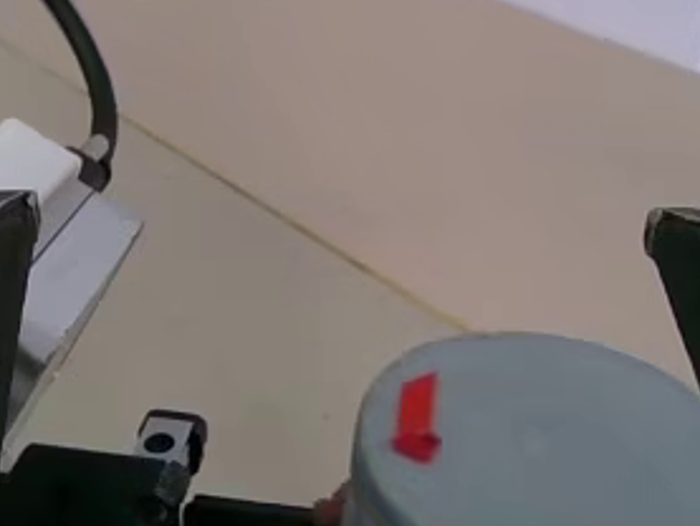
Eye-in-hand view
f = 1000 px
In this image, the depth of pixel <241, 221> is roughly 18.9 in.
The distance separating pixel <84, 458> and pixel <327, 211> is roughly 12.5 in.
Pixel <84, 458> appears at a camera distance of 7.4 in.
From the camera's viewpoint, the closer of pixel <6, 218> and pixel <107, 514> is pixel <6, 218>.
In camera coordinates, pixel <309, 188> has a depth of 20.2 in.
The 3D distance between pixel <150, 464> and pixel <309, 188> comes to 13.1 in.
